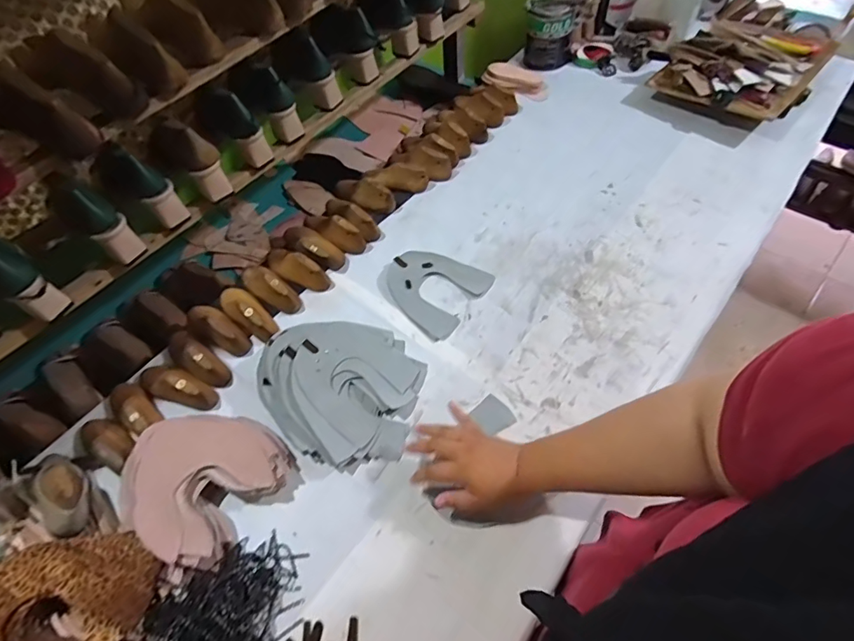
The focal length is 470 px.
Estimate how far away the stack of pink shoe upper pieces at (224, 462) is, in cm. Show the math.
Edges: (258, 422), (147, 549)
Physical size ≈ 22.7 cm
Size in pixels = sqrt((258 - 147)^2 + (549 - 422)^2) = 169 px
Depth = focal length * physical size / size in pixels = 470 * 22.7 / 169 = 63.1 cm
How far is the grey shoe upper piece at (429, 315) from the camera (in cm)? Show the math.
Edges: (389, 266), (458, 325)
Physical size ≈ 15.8 cm
Size in pixels = sqrt((458 - 389)^2 + (325 - 266)^2) = 91 px
Depth = focal length * physical size / size in pixels = 470 * 15.8 / 91 = 81.6 cm
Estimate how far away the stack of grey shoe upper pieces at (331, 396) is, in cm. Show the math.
Edges: (256, 379), (425, 379)
Physical size ≈ 24.9 cm
Size in pixels = 425 - 256 = 169 px
Depth = focal length * physical size / size in pixels = 470 * 24.9 / 169 = 69.2 cm
